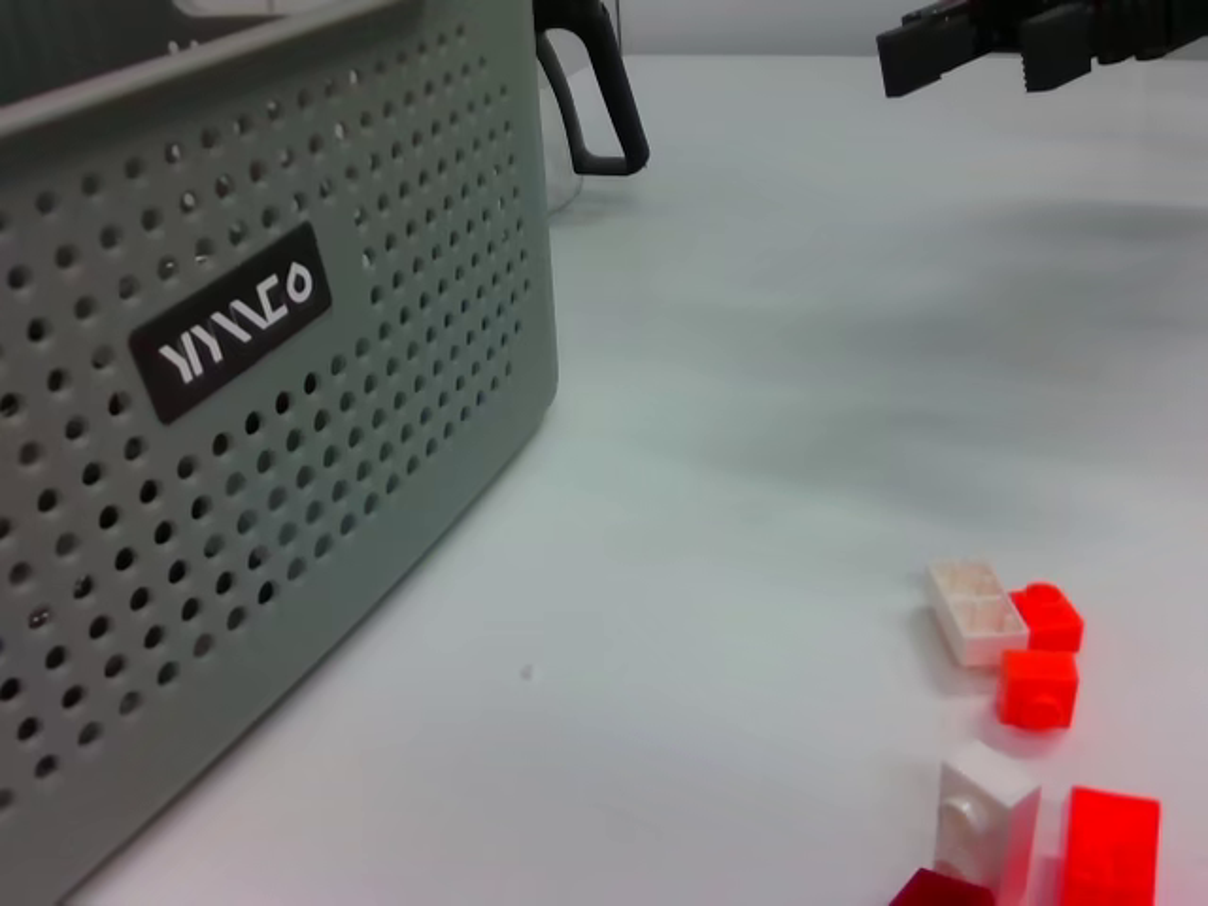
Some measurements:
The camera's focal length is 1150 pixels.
Carrying the red block at (1108,869) to the black label means a horizontal move to the left in the frame.
Sliding the red block at (1108,869) over to the black label would move it in the image in this vertical direction: up.
